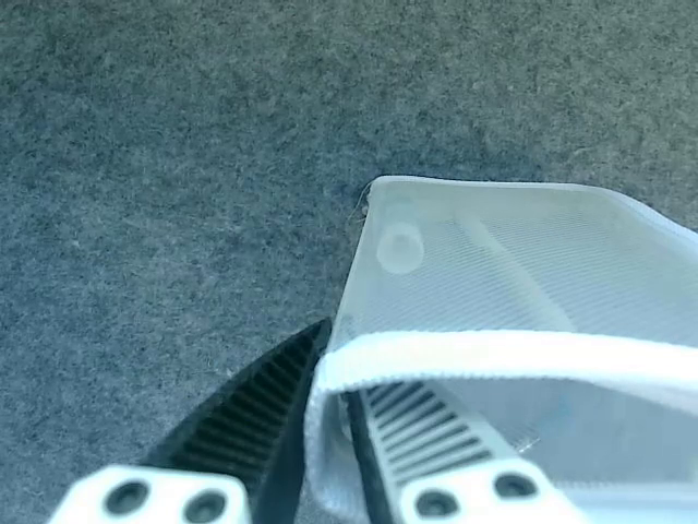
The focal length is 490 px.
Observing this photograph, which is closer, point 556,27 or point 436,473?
point 436,473

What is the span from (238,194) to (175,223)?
1.44 inches

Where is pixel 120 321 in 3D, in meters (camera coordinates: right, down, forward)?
(-0.125, 0.031, 0.262)

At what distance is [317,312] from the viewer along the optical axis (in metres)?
0.268

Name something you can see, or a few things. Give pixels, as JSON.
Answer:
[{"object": "round white stub", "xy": [399, 250]}]

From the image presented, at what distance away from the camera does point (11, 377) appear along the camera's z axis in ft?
0.849

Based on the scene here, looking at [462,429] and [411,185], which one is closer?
[462,429]

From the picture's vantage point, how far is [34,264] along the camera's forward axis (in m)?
0.260

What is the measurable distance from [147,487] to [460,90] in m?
0.252

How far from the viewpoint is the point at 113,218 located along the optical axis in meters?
0.262

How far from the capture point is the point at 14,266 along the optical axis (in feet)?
0.851

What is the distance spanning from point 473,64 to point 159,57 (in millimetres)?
169

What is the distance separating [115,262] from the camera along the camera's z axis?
0.859 ft

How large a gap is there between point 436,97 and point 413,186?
0.052 meters

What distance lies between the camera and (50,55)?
0.260 m

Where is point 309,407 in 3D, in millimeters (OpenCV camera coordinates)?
(-10, 30, 102)

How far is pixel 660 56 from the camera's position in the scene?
0.905ft
